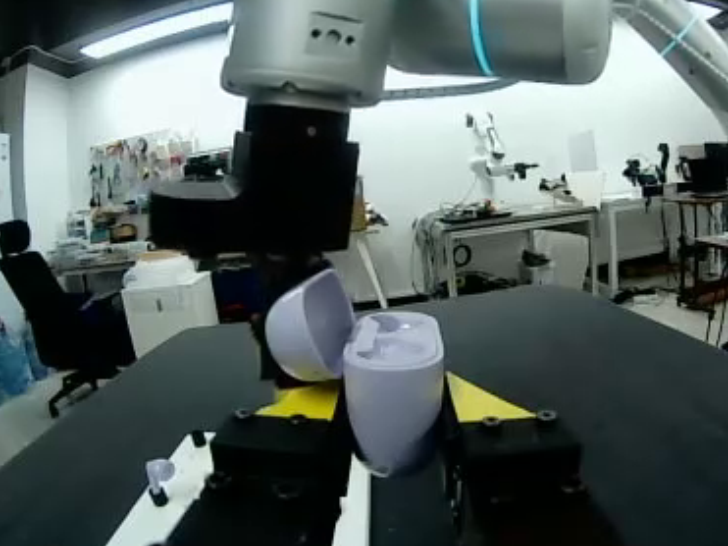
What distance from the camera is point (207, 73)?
9.613ft

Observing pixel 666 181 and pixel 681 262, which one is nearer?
pixel 681 262

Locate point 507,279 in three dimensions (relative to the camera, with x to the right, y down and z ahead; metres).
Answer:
(1.052, 0.065, 2.936)

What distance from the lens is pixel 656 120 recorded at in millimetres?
2757

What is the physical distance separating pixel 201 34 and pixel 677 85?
431.6 cm

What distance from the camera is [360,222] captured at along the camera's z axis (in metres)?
2.427

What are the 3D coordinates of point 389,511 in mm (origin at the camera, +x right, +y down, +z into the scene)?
(12, 150, 228)

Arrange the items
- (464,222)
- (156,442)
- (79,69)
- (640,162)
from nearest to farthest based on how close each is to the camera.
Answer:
(156,442), (464,222), (640,162), (79,69)

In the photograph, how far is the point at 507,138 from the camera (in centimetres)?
286.1

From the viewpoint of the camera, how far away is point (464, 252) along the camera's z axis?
2890 millimetres

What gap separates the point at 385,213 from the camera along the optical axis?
2.976m

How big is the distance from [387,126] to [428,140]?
321 millimetres

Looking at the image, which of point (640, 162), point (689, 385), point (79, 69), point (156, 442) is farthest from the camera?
point (79, 69)

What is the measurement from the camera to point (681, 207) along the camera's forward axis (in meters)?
2.271

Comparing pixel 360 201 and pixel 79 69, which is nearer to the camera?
pixel 360 201

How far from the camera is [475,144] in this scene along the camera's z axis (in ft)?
9.395

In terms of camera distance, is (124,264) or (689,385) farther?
(124,264)

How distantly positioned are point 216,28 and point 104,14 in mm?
1022

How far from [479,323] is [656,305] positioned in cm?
261.1

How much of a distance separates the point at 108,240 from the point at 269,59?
3.591 metres

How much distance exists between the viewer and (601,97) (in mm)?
2776

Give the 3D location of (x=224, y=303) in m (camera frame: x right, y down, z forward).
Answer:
(-0.962, 0.225, 2.754)

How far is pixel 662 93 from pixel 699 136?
0.570 m
